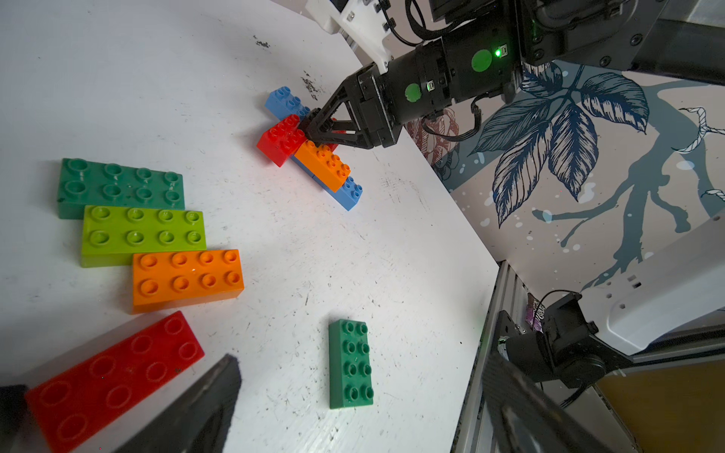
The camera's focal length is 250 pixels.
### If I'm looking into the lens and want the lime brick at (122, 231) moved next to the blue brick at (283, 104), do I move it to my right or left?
left

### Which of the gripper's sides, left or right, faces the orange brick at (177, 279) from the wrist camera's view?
left

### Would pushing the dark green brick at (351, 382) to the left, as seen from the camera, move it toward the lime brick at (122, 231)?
yes

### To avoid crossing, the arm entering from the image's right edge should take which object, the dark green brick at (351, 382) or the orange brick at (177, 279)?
the dark green brick

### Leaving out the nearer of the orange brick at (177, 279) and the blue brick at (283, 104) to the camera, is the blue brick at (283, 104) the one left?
yes

